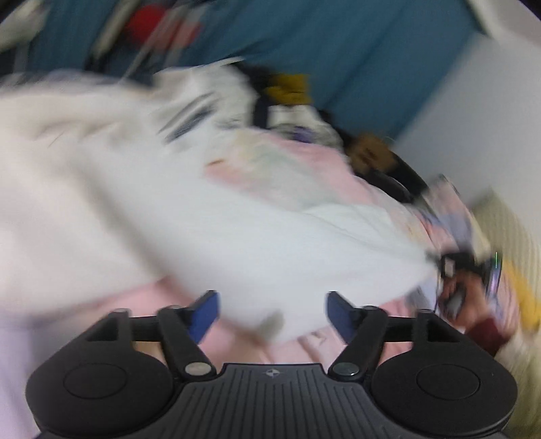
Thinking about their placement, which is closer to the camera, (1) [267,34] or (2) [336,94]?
(1) [267,34]

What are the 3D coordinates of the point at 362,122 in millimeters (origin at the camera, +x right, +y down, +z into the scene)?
(624, -815, 1603)

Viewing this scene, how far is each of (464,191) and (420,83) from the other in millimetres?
870

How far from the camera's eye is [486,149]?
1418mm

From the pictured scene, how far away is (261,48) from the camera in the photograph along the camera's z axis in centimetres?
109.5

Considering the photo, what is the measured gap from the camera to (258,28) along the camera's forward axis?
3.290 ft

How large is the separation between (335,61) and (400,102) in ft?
1.922

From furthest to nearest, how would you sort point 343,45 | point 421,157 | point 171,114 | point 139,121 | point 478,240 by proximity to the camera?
point 421,157 → point 343,45 → point 478,240 → point 171,114 → point 139,121

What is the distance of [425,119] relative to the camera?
5.046 feet

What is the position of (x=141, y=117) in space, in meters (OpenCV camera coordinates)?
(-0.196, -0.177, 0.308)

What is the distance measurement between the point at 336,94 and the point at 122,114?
4.915 ft

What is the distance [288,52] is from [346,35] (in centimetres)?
39.9

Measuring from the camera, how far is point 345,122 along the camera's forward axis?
5.248 ft

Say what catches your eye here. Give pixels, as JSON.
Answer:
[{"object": "pastel pink bedsheet", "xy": [237, 341]}]

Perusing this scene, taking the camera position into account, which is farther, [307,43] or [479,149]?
[479,149]

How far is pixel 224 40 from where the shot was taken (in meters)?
0.992

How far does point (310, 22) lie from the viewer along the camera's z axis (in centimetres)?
105.3

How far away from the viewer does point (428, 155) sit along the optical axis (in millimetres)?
1690
